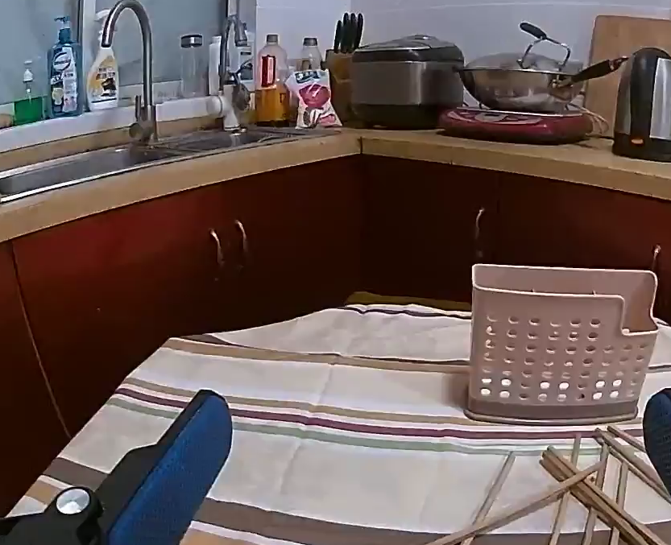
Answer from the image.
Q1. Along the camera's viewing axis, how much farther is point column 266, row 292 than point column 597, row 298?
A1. 63.4 centimeters

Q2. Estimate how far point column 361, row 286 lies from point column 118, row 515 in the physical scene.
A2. 118.9 centimeters

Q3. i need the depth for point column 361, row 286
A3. 126.0 centimeters

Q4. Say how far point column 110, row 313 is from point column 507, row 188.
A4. 75.5 centimeters

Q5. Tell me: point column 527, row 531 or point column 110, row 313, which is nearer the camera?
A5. point column 527, row 531

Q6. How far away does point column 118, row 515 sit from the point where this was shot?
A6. 7.5 centimeters

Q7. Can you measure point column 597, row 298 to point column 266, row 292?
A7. 73.4 centimeters

